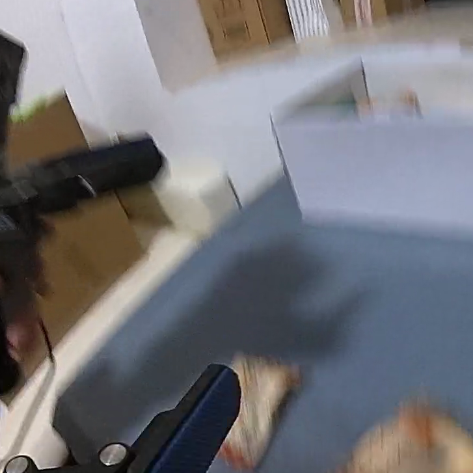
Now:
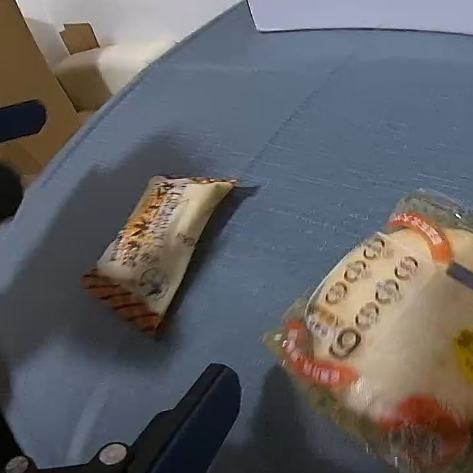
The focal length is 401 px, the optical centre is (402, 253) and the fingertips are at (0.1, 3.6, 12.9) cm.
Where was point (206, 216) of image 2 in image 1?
[280, 393]
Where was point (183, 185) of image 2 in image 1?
[261, 364]
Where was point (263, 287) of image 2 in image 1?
[321, 448]
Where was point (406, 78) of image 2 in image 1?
[417, 287]
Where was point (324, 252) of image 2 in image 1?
[359, 427]
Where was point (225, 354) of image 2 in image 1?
out of view
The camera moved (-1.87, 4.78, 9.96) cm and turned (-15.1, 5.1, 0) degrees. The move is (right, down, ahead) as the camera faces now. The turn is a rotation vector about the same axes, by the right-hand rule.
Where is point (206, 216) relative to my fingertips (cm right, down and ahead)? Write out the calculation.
Match in image 1: (280, 393)
Lens distortion: too large to triangulate
Depth by eye ≈ 16.3 cm
Right of the camera ≈ -8.7 cm
Down from the camera ≈ -1.6 cm
Offset = (right, down, depth) - fingertips = (-8.7, -1.6, 16.3) - (0.1, 3.6, 12.9) = (-8.8, -5.2, 3.4) cm
Between the fingers? no
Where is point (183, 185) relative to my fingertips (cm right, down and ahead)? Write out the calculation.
Match in image 1: (261, 364)
Lens distortion: too large to triangulate
Depth by eye ≈ 16.5 cm
Right of the camera ≈ -10.2 cm
Down from the camera ≈ -3.1 cm
Offset = (right, down, depth) - fingertips = (-10.2, -3.1, 16.5) - (0.1, 3.6, 12.9) = (-10.3, -6.7, 3.6) cm
Between the fingers? no
